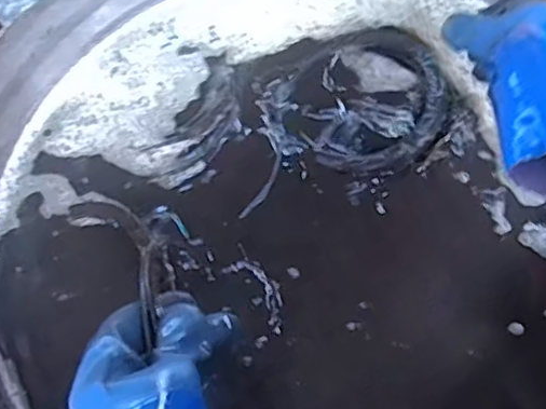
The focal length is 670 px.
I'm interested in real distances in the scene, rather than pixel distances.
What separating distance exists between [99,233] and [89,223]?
14mm

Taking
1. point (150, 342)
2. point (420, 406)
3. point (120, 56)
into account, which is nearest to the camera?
point (150, 342)

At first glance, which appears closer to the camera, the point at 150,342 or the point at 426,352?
the point at 150,342

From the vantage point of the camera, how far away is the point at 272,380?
510 mm

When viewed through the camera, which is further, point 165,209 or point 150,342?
point 165,209

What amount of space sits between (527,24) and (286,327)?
287 mm

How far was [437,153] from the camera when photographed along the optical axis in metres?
0.576

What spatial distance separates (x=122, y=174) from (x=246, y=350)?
19.2 centimetres

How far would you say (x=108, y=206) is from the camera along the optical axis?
0.583 meters

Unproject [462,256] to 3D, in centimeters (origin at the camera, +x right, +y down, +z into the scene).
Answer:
(15.7, 4.3, 53.9)

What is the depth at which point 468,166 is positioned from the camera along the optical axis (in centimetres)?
56.6

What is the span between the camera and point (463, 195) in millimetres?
557

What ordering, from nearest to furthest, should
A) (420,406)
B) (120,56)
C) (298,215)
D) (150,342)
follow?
1. (150,342)
2. (420,406)
3. (298,215)
4. (120,56)

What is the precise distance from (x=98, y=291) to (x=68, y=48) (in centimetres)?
22.7

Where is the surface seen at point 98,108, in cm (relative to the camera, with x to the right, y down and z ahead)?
(-15.4, -8.5, 62.8)

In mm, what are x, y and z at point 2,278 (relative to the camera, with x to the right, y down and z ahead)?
(-214, 61, 564)

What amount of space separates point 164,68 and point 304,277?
243 millimetres

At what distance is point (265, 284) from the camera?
54.5 cm

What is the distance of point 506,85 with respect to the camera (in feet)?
1.411

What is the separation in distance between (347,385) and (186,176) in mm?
228

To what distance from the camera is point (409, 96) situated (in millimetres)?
604

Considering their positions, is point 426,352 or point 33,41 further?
point 33,41

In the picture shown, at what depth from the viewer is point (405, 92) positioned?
0.606 m
